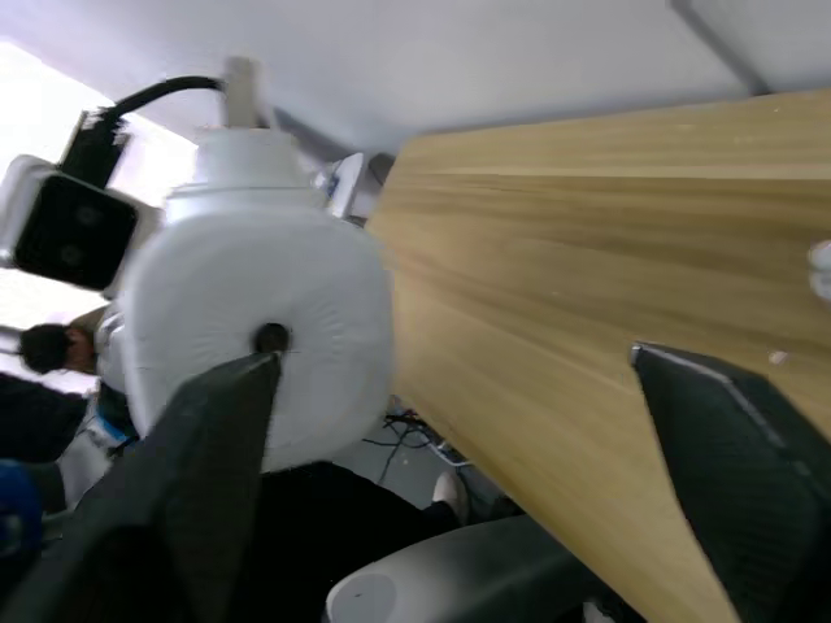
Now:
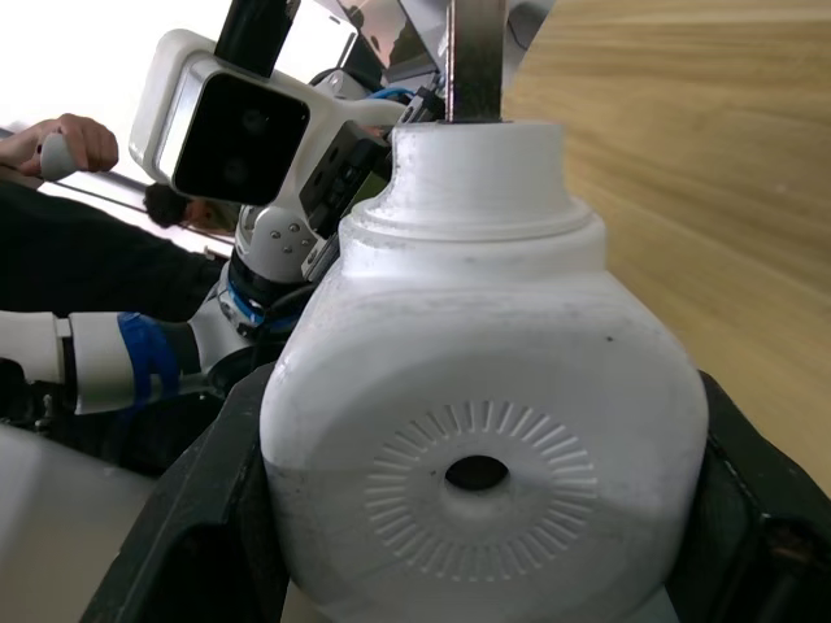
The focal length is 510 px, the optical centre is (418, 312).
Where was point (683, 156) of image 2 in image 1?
[492, 273]
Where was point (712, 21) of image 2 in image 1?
[501, 173]
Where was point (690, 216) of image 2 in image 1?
[500, 319]
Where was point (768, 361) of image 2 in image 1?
[559, 427]
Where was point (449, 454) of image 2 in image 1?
moved
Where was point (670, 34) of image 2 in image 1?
[477, 182]
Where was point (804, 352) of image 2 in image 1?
[580, 416]
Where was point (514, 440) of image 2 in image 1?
moved
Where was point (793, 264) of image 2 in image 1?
[566, 349]
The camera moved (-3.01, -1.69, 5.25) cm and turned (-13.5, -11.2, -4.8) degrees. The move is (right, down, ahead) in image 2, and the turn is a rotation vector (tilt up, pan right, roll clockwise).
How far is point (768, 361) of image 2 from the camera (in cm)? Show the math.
In image 1: (559, 427)
Lens distortion: small
Corrected for the turn = (559, 427) rotated by (13.5, 11.2, 4.8) degrees = (662, 325)
Shift in x = 662 - 768 = -106 px
Pixels from centre = 662 - 418 = 244 px
Depth = (focal length * move right - pixels from centre * move ahead) / shift = (510 * (-3.01) - 244 * 5.25) / (-106) = (-1535.1 - 1281) / (-106) = -2816.1 / (-106) = 26.6 cm
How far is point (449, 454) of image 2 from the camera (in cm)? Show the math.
In image 1: it moved, so can't triangulate
Estimated depth: about 6.5 cm
